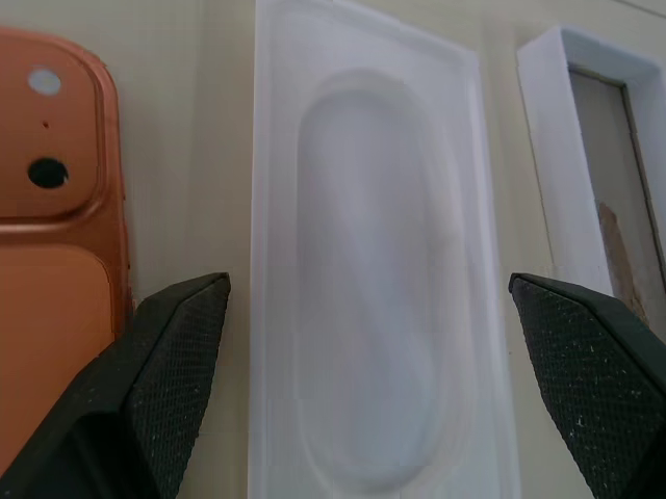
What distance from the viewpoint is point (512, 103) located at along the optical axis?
184 mm

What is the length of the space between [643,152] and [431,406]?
0.194 meters

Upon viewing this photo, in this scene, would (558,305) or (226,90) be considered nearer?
(558,305)

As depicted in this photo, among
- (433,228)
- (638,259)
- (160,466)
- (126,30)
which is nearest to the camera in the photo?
(160,466)

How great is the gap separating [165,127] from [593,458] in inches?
4.62

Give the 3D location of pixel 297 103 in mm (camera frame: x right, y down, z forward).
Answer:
(-11, -44, 122)

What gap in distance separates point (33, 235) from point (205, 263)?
0.036 m

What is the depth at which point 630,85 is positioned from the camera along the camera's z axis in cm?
22.1

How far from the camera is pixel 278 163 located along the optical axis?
11.6cm

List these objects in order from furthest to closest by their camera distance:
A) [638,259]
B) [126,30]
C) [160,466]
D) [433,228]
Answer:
[638,259] > [433,228] > [126,30] > [160,466]

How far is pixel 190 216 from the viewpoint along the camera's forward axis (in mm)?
104

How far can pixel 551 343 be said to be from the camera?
83 millimetres

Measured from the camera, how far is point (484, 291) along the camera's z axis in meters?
0.146

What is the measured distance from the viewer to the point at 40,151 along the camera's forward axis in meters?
0.080

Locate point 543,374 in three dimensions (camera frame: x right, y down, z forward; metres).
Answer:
(0.044, 0.026, 0.086)

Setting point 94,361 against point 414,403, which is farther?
point 414,403

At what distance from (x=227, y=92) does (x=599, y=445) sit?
0.386 ft

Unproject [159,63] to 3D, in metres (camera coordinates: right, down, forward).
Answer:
(-0.047, -0.050, 0.109)

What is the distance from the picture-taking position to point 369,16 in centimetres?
14.1

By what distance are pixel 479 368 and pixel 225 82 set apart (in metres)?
0.121

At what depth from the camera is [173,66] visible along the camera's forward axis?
111mm

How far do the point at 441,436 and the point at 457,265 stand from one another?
2.22 inches

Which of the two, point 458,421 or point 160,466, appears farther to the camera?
point 458,421
